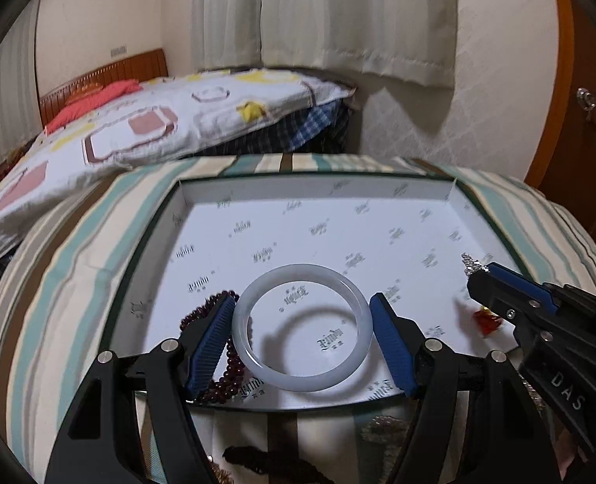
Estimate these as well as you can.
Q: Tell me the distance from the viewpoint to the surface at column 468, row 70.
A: 45.4 cm
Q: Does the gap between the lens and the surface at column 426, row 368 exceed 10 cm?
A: no
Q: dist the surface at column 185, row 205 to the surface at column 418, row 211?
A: 26.0 cm
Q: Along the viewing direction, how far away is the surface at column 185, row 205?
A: 24.5 cm
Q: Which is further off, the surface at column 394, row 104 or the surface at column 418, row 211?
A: the surface at column 394, row 104
